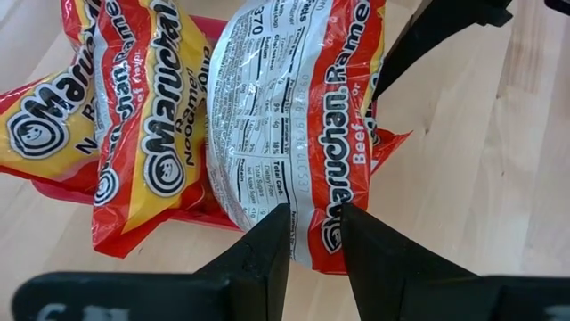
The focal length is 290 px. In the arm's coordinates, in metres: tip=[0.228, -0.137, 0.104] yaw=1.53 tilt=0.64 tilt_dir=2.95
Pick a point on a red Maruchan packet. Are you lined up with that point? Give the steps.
Red Maruchan packet: at (153, 49)
Going straight down, the gripper lands at: (314, 214)
Gap right in the picture ≈ -0.070 m
Gap up in the picture ≈ 0.075 m
Picture right, in the arm's axes = (cos(yaw), sin(yaw)) = (cos(1.53), sin(1.53)) = (0.041, 0.999)
Picture up, in the arm's axes = (-sin(yaw), cos(yaw)) = (-0.999, 0.041)
Move = gap right * picture right + gap up * picture up = -0.070 * (0.041, 0.999) + 0.075 * (-0.999, 0.041) = (-0.078, -0.067) m
Target = tip + move = (0.228, -0.137) + (-0.078, -0.067) = (0.150, -0.204) m
Length of the move = sqrt((-0.078)^2 + (-0.067)^2) = 0.103 m
Lined up (within 0.02 m)? 0.103 >= 0.02, so no
